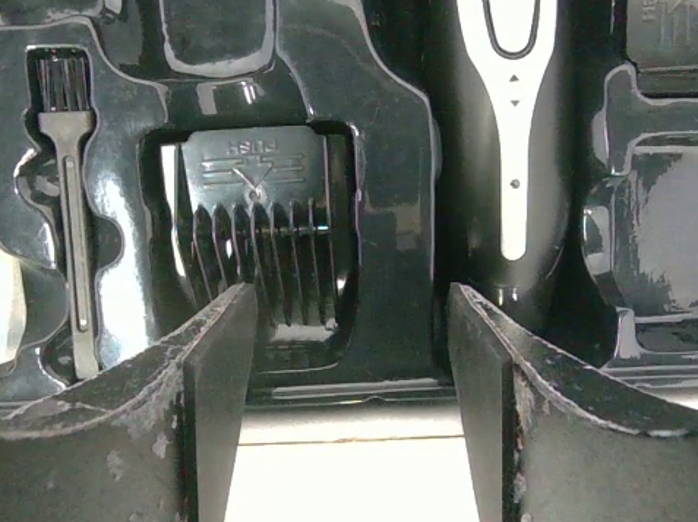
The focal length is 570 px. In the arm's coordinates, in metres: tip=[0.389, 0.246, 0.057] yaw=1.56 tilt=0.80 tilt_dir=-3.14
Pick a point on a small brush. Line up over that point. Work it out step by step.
Small brush: at (66, 119)
Going straight down, the gripper lands at: (351, 299)
Offset right in the picture ≈ -0.067 m
Offset up in the picture ≈ 0.046 m
Picture right, in the arm's axes = (cos(yaw), sin(yaw)) = (cos(1.56), sin(1.56)) = (0.011, 1.000)
Picture up, in the arm's axes = (-sin(yaw), cos(yaw)) = (-1.000, 0.011)
Move = offset right × picture right + offset up × picture up = -0.067 × (0.011, 1.000) + 0.046 × (-1.000, 0.011) = (-0.047, -0.066) m
New position = tip + move = (0.389, 0.246) + (-0.047, -0.066) = (0.342, 0.180) m
Length of the move = √((-0.047)² + (-0.066)²) = 0.081 m
Lined up before the move (within 0.02 m)? 0.081 ≥ 0.02, so no
